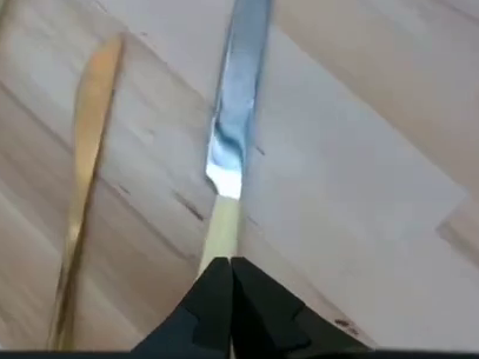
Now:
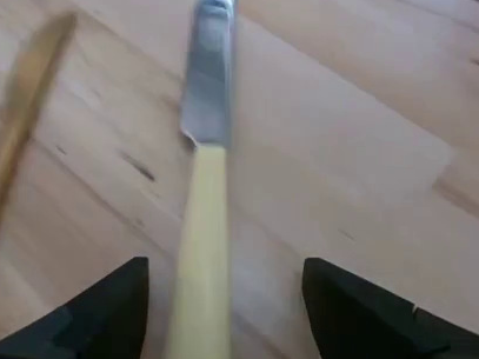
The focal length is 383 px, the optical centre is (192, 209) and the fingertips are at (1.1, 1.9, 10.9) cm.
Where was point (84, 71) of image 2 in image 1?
[135, 104]
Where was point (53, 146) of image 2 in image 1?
[116, 185]
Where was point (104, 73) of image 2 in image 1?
[154, 108]
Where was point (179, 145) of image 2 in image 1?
[211, 189]
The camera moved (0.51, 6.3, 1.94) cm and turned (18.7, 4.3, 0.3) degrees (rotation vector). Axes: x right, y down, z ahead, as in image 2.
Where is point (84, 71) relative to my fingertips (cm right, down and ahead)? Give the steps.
Same point in image 1: (135, 104)
Lens distortion: small
Without the rotation = (135, 104) rotated by (-18.7, -4.3, -0.3) degrees = (107, 231)
Disparity in y = 231 - 71 = 160 px
Pixels from centre = 231 - 209 = 22 px
Depth = (focal length * move down - pixels from centre * move ahead) / disparity = (383 * 6.3 - 22 * 1.94) / 160 = (2412.9 - 42.68) / 160 = 2370.22 / 160 = 14.8 cm
Right of the camera = (x - centre x) * depth / focal length = (84 - 192) * 14.8 / 383 = -4.2 cm
Down from the camera = (y - centre y) * depth / focal length = (71 - 209) * 14.8 / 383 = -5.3 cm
From the fingertips = (right, down, depth) - fingertips = (-4.2, -5.3, 14.8) - (1.1, 1.9, 10.9) = (-5.3, -7.2, 3.9) cm
Between the fingers? no
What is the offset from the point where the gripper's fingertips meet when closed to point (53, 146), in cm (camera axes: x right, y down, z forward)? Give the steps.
Same point in image 1: (116, 185)
Lens distortion: small
Without the rotation = (116, 185) rotated by (-18.7, -4.3, -0.3) degrees = (82, 314)
Disparity in y = 314 - 146 = 168 px
Pixels from centre = 314 - 209 = 105 px
Depth = (focal length * move down - pixels from centre * move ahead) / disparity = (383 * 6.3 - 105 * 1.94) / 168 = (2412.9 - 203.7) / 168 = 2209.2 / 168 = 13.1 cm
Right of the camera = (x - centre x) * depth / focal length = (53 - 192) * 13.1 / 383 = -4.8 cm
Down from the camera = (y - centre y) * depth / focal length = (146 - 209) * 13.1 / 383 = -2.2 cm
From the fingertips = (right, down, depth) - fingertips = (-4.8, -2.2, 13.1) - (1.1, 1.9, 10.9) = (-5.9, -4.1, 2.2) cm
Between the fingers? no
